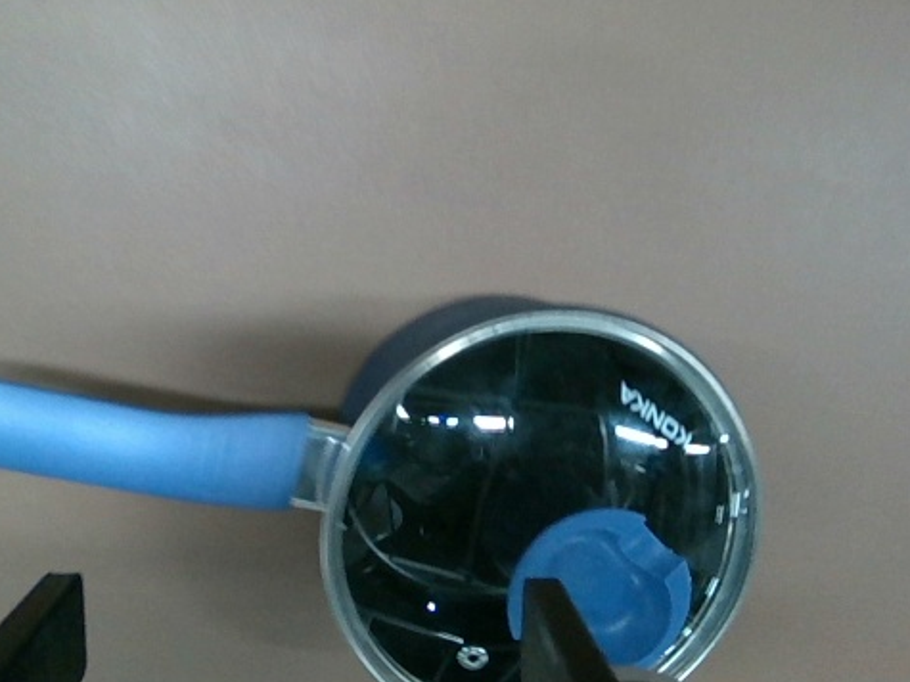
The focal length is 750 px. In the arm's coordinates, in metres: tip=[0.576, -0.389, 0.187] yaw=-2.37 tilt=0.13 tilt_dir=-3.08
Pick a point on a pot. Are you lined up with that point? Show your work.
Pot: pixel (435, 353)
Spot straight below the gripper: (293, 412)
Offset right in the image: about 0.053 m
Offset up in the image: about 0.027 m
Image right, in the arm's axes = (cos(yaw), sin(yaw)) = (cos(-2.37), sin(-2.37)) = (-0.717, -0.697)
Image up, in the arm's axes = (-sin(yaw), cos(yaw)) = (0.697, -0.717)
Move = offset right * image right + offset up * image up = 0.053 * (-0.717, -0.697) + 0.027 * (0.697, -0.717) = (-0.019, -0.056) m
New position = tip + move = (0.576, -0.389) + (-0.019, -0.056) = (0.557, -0.445) m
Length of the move = sqrt((-0.019)^2 + (-0.056)^2) = 0.059 m
Lined up (within 0.02 m)? 0.059 >= 0.02, so no
